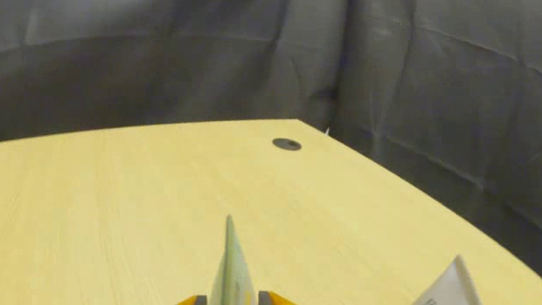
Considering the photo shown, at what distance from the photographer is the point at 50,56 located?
0.50m

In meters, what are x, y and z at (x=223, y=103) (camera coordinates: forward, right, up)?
(0.854, -0.147, 0.177)

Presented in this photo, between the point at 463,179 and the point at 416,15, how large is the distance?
755mm

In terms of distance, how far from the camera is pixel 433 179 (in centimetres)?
69.1

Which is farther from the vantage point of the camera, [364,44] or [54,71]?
[364,44]

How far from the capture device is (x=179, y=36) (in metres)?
0.69

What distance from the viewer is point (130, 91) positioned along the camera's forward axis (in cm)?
67.6

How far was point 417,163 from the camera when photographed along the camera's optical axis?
735 mm

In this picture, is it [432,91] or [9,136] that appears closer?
[9,136]

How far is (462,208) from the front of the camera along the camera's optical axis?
616 millimetres

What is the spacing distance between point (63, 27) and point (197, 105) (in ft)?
1.57

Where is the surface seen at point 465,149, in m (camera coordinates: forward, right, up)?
(0.675, 0.575, 0.026)

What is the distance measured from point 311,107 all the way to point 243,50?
0.34 meters

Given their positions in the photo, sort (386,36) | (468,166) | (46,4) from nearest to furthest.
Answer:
(46,4)
(468,166)
(386,36)

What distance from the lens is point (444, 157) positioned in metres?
0.70

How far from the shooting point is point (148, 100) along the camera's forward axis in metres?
0.72

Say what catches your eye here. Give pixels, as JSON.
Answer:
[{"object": "wooden table", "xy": [95, 207]}, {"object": "flat pale-green packet", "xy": [230, 260]}]

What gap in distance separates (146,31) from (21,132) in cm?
46.3
